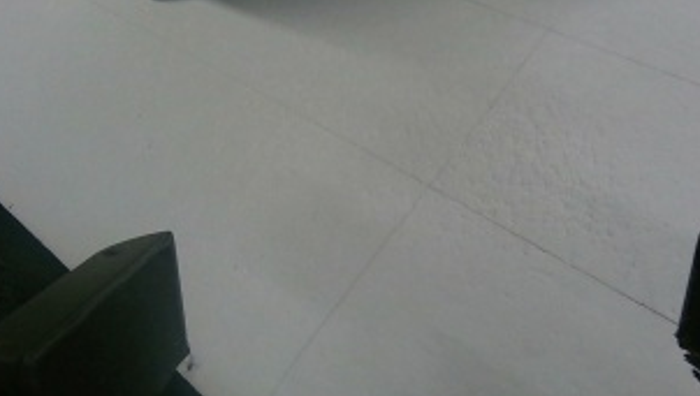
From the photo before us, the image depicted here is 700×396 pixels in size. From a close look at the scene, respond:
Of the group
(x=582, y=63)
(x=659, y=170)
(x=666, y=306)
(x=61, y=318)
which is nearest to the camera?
(x=61, y=318)

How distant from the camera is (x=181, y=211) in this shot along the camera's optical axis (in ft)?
0.702

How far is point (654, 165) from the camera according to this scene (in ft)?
0.579

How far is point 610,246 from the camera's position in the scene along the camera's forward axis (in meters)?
0.167

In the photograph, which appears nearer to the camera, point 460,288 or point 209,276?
point 460,288

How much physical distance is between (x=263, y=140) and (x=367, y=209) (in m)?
0.060

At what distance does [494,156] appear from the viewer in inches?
7.62

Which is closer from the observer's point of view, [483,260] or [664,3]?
[483,260]

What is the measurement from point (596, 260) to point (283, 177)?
0.406 feet

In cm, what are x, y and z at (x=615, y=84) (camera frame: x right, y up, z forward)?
(10.7, 4.6, 19.7)

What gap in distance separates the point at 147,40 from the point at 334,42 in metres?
0.102

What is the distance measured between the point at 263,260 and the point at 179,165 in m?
0.064

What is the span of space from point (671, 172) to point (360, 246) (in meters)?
0.116

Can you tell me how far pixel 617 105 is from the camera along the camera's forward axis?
0.192m

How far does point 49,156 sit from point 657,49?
0.897ft

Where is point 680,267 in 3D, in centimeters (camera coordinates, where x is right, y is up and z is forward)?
(10.9, -2.3, 15.8)

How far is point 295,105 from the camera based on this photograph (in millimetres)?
228

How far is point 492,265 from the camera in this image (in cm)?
17.3

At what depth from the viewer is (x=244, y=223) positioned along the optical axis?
205 millimetres

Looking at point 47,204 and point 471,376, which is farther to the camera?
point 47,204

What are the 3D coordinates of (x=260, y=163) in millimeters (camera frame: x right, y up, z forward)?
(-37, 14, 217)

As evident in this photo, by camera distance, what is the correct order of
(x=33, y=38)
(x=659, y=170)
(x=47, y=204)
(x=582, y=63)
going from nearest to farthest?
1. (x=659, y=170)
2. (x=582, y=63)
3. (x=47, y=204)
4. (x=33, y=38)

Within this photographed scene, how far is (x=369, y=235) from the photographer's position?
190 mm
